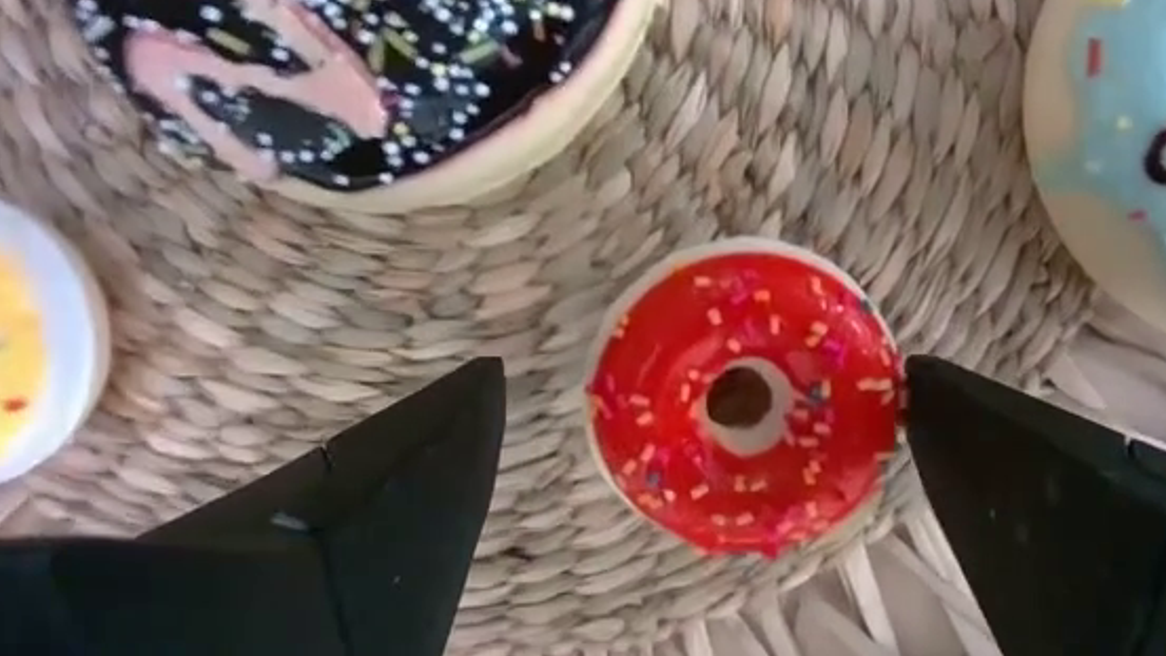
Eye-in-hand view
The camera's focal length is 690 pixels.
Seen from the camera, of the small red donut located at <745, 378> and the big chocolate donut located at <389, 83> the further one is the small red donut.
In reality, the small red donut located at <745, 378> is 45 millimetres wide.
